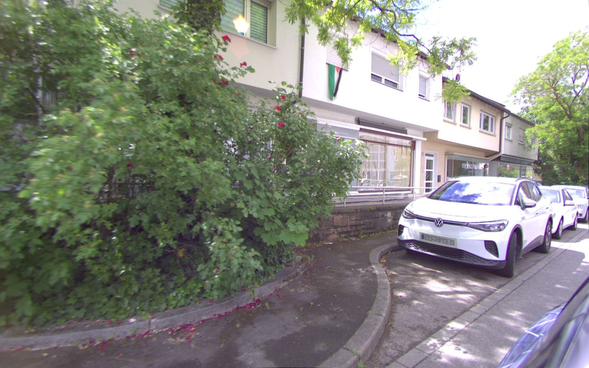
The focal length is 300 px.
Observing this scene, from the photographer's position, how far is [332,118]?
1159cm

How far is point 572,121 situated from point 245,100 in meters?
26.0

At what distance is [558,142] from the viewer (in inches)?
889

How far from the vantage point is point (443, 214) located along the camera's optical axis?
5229 mm

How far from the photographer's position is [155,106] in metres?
2.78

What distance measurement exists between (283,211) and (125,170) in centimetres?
169

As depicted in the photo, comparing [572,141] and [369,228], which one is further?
[572,141]

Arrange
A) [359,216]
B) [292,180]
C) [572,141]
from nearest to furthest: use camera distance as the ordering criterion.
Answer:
[292,180], [359,216], [572,141]

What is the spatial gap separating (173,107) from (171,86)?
0.48ft

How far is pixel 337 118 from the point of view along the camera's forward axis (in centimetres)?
1179

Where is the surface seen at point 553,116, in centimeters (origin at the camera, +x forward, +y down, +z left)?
(2436, -497, -2107)

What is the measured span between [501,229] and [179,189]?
4809 mm

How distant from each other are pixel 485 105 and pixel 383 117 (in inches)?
445

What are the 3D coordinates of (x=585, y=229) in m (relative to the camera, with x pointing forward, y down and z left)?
(10.22, 1.57, -9.90)

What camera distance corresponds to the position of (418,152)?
640 inches

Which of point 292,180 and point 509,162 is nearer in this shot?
point 292,180

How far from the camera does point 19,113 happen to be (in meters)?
2.17

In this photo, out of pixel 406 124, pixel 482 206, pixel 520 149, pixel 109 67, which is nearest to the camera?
pixel 109 67

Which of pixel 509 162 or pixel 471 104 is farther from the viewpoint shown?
pixel 509 162

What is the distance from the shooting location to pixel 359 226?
6.64m

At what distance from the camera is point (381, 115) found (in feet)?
40.9

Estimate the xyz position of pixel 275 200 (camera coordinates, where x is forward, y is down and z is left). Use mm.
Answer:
(3592, 223, 184)

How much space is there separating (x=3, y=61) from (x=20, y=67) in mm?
154
